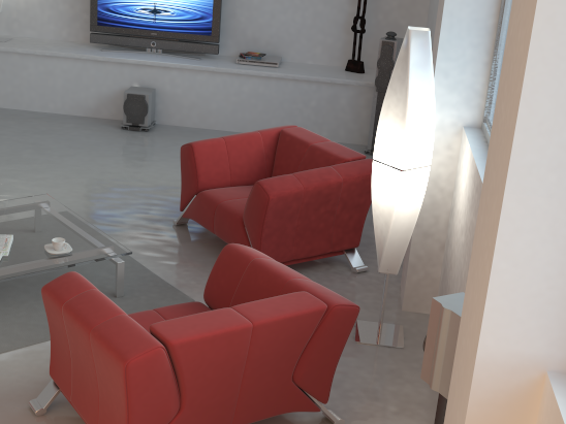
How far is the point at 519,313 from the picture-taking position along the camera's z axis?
8.50 ft

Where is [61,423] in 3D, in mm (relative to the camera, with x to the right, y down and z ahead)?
(-1034, 988, 4254)

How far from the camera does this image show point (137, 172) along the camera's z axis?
7789 millimetres

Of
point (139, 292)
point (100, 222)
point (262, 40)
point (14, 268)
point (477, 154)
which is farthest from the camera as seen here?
point (262, 40)

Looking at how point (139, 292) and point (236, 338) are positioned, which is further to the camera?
point (139, 292)

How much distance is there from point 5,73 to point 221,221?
4320 mm

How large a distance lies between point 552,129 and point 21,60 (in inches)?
304

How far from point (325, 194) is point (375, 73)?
374cm

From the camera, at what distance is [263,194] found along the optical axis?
5.64m

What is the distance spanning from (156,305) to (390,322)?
1406 millimetres

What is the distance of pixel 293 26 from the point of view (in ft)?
31.0

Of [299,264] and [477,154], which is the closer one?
[477,154]

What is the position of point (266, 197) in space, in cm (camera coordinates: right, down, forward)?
(-10, -9, 562)

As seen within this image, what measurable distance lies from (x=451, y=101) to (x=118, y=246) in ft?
7.05

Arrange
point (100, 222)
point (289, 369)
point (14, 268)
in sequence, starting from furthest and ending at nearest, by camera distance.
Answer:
point (100, 222)
point (14, 268)
point (289, 369)

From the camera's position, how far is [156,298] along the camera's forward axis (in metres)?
5.54

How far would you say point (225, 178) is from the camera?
21.1ft

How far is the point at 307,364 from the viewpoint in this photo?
13.5ft

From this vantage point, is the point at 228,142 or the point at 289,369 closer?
the point at 289,369

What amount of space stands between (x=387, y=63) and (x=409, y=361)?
161 inches

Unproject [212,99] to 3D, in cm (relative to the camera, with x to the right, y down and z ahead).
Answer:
(-71, -113, 917)

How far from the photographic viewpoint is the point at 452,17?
16.6ft

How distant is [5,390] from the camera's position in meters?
4.47
